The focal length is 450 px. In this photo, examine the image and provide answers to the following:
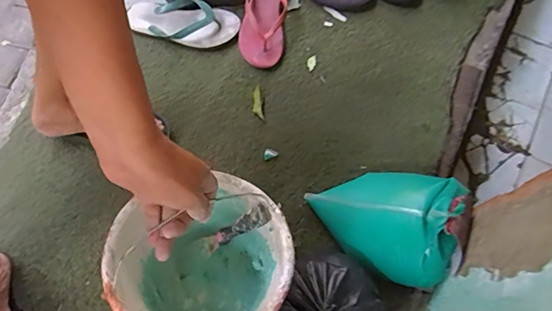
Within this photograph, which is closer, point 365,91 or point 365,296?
point 365,296

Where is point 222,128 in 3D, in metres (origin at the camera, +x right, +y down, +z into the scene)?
(-0.110, -0.056, 0.923)

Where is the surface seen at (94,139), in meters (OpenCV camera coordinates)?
(-0.151, -0.013, 0.374)

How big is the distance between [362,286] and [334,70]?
1.515 ft

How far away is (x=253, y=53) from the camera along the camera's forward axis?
0.959m

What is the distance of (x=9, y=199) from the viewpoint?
0.880 meters

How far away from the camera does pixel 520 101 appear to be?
104.1 centimetres

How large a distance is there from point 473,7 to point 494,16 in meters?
0.051

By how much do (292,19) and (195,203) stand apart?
705 mm

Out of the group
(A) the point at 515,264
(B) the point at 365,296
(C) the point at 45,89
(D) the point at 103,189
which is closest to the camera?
(A) the point at 515,264

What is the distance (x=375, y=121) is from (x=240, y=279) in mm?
421

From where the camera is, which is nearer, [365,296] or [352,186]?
[365,296]

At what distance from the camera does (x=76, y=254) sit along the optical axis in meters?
0.828

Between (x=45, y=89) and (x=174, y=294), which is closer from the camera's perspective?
(x=174, y=294)

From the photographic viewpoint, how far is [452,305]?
0.644 metres

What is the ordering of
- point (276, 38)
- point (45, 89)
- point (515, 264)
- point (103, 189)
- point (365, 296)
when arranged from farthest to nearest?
point (276, 38), point (103, 189), point (45, 89), point (365, 296), point (515, 264)

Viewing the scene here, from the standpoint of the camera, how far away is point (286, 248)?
0.610m

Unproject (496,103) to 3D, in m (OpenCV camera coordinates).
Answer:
(0.509, -0.121, 1.039)

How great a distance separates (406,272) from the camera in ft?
2.350

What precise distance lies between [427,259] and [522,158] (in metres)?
0.463

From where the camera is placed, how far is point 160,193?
0.383m

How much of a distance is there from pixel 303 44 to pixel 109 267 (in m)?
0.625

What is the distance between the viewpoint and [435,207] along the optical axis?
701mm
